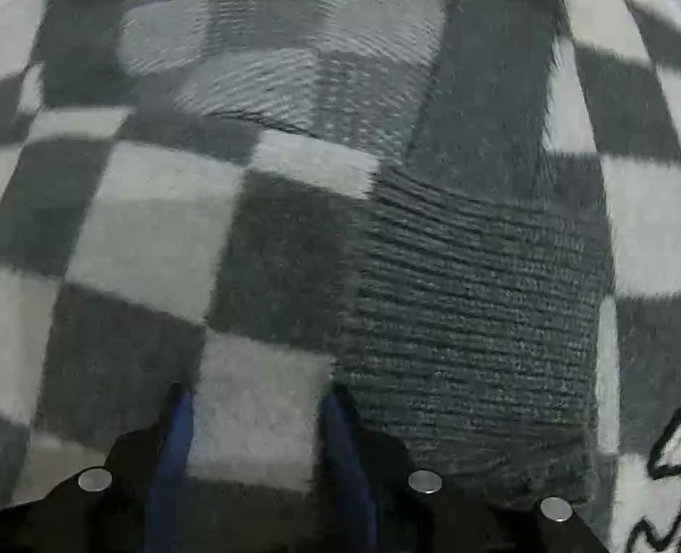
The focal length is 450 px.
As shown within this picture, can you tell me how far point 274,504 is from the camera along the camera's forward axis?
9.7 centimetres

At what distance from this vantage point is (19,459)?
99 mm

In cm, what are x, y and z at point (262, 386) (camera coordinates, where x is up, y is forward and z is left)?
(-2.7, 10.6, 1.9)

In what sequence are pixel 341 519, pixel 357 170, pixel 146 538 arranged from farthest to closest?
pixel 357 170, pixel 341 519, pixel 146 538

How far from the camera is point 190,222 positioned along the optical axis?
0.392ft

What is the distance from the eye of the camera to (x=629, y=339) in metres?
0.105

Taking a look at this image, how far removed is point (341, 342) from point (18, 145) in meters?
0.142

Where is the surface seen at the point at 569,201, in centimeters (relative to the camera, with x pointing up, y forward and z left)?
(2.2, 11.8, -6.9)

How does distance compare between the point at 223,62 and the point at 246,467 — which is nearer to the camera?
the point at 246,467

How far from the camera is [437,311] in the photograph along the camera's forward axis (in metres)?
0.111

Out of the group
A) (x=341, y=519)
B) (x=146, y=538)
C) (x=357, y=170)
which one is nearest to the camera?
(x=146, y=538)

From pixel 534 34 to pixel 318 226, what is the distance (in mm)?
113

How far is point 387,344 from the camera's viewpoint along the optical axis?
4.28 inches

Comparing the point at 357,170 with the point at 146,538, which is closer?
the point at 146,538

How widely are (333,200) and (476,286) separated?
0.044m

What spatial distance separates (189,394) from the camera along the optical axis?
0.338 ft

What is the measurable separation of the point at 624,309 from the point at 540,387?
0.116 ft

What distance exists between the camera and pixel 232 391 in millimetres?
106

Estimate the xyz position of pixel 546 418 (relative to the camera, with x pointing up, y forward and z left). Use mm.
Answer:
(-34, 101, -54)

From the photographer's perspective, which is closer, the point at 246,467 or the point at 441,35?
the point at 246,467

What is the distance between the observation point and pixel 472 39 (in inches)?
5.48

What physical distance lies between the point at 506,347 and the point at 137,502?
0.091 meters
